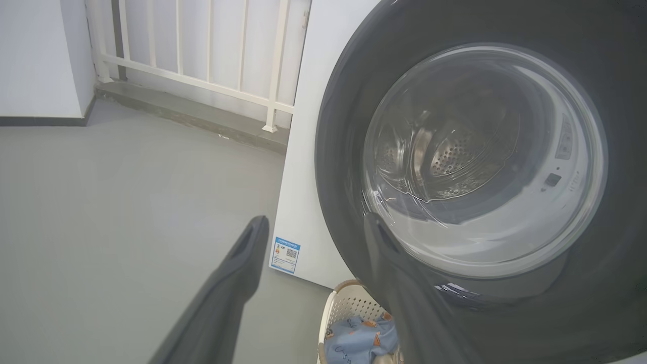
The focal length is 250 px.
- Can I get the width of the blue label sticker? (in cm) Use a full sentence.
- For the blue label sticker, the width is 6.1 cm.
